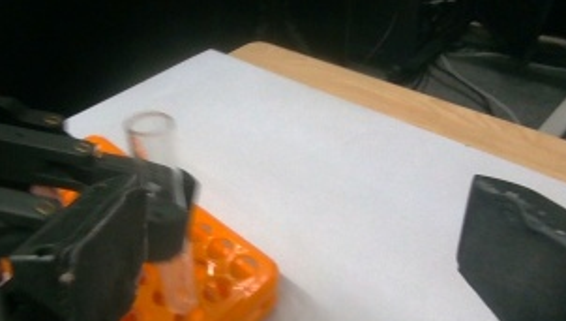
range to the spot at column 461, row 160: 40 cm
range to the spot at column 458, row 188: 37 cm
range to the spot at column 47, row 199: 13 cm
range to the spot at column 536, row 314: 7 cm
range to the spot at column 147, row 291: 25 cm
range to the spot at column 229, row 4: 150 cm
